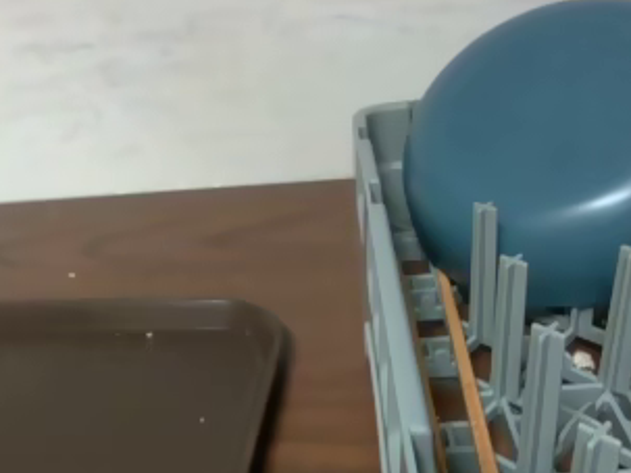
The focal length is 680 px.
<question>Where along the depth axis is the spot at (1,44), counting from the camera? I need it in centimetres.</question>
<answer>Somewhere near 58.7 cm.</answer>
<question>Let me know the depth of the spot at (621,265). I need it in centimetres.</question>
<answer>I'd say 30.9 cm.</answer>
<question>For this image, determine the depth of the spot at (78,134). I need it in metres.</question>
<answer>The depth is 0.621 m.</answer>
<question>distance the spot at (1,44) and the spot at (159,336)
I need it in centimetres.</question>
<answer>32.9 cm or so.</answer>
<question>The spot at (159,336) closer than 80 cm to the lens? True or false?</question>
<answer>True</answer>
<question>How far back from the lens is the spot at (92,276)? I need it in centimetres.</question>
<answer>50.7 cm from the camera.</answer>
